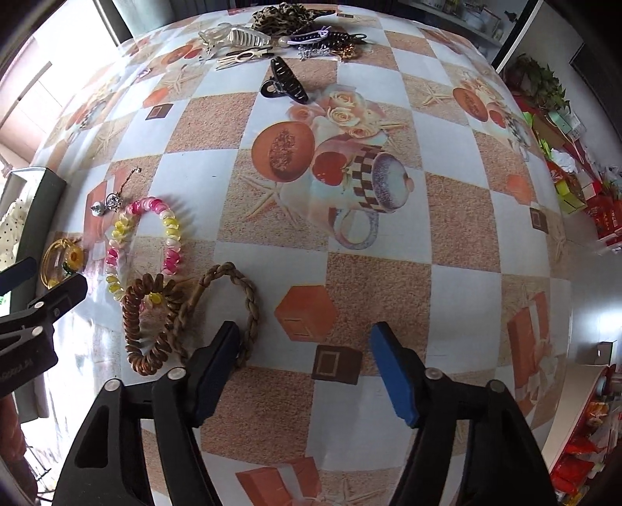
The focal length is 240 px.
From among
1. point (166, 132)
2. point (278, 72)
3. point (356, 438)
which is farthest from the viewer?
point (166, 132)

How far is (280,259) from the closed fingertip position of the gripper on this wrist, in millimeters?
42

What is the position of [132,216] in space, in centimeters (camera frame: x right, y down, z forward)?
(-12.0, -3.4, 13.2)

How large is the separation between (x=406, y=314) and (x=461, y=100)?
22.2cm

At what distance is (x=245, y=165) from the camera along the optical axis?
14.3 cm

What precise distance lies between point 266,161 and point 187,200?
0.057m

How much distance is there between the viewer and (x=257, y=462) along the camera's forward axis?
0.106m

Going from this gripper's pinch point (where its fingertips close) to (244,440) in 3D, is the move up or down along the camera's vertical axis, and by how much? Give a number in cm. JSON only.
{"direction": "down", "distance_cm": 6.5}

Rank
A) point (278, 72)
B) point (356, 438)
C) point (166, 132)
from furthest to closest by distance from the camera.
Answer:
point (166, 132) → point (278, 72) → point (356, 438)

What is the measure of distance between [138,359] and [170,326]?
0.107 feet

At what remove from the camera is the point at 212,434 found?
0.360 ft

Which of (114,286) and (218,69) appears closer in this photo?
(114,286)

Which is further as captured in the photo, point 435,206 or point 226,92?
point 226,92

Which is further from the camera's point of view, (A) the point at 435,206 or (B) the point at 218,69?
(B) the point at 218,69

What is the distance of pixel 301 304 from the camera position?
0.126m

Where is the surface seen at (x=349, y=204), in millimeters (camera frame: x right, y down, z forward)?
(26, -36, 137)

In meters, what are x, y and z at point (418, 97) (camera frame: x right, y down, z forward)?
(0.104, -0.153, 0.160)

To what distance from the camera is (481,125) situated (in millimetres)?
152

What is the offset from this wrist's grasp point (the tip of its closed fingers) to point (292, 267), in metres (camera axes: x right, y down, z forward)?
(-0.008, -0.036, 0.001)

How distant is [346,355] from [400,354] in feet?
0.134

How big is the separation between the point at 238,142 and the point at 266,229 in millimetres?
71

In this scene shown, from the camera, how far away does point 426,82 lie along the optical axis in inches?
6.51

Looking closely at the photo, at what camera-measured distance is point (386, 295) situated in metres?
0.127

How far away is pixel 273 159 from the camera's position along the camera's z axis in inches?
5.65

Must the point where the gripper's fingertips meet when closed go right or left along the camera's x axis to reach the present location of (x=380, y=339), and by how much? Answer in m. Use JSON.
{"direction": "right", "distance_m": 0.033}

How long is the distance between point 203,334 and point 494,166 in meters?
0.252

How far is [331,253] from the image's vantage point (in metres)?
0.132
